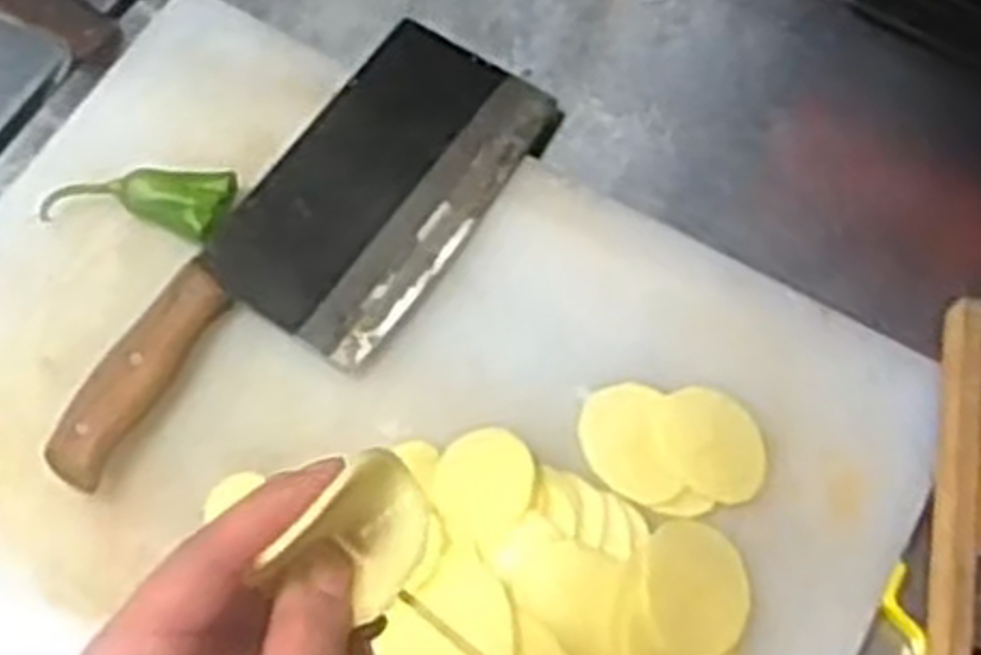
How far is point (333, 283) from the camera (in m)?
0.692
